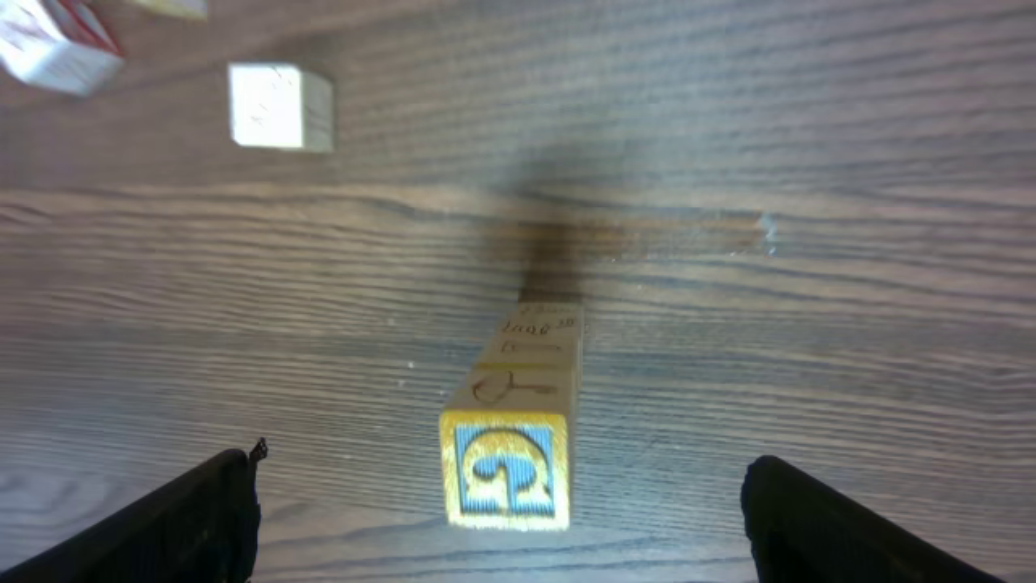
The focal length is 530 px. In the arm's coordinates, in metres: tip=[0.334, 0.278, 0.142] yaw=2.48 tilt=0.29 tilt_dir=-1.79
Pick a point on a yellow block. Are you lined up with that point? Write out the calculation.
Yellow block: pixel (509, 413)
Going straight down, the gripper lands at: (526, 428)
Error right in the image ≈ -0.004 m
Error up in the image ≈ 0.002 m
Image right, in the arm's axes = (cos(yaw), sin(yaw)) = (cos(2.48), sin(2.48)) = (-0.789, 0.614)
Image up, in the arm's axes = (-sin(yaw), cos(yaw)) = (-0.614, -0.789)
Move = error right · image right + error up · image up = -0.004 · (-0.789, 0.614) + 0.002 · (-0.614, -0.789) = (0.002, -0.004) m
Target = tip + move = (0.334, 0.278) + (0.002, -0.004) = (0.336, 0.274) m
Length of the move = √(0.002² + (-0.004)²) = 0.004 m
Lined up (within 0.02 m)? 0.004 < 0.02, so yes
